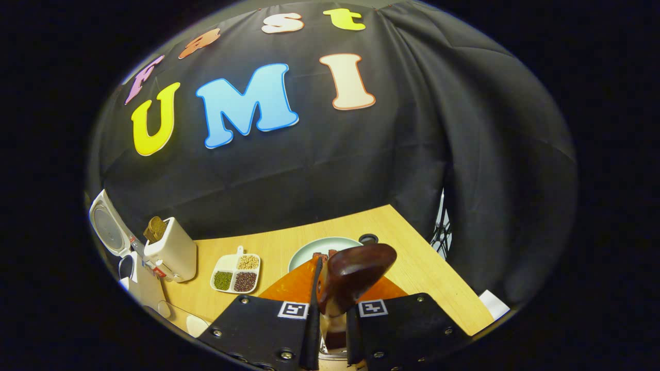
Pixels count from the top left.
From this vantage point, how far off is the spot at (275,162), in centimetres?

about 54.3 centimetres

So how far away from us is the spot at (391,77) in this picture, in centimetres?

about 50.9 centimetres

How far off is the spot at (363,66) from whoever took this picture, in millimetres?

about 477 millimetres

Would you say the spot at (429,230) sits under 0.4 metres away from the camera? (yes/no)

no

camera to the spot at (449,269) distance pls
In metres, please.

about 0.264 metres

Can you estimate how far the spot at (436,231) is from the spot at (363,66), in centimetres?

about 94.0 centimetres

